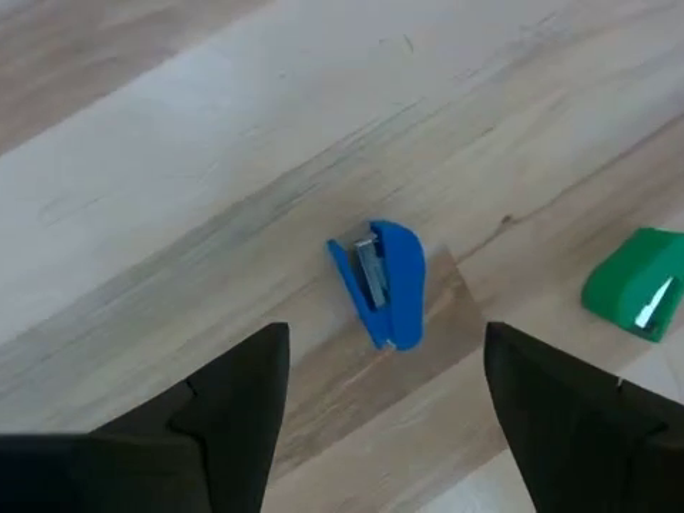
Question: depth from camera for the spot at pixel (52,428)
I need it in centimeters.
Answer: 14.1 centimeters

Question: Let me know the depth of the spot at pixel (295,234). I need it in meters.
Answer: 0.145 meters

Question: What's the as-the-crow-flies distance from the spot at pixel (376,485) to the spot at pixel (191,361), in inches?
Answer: 3.2 inches

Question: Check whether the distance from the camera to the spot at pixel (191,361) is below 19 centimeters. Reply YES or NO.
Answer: YES

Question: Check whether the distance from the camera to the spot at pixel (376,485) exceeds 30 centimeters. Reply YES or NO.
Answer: NO

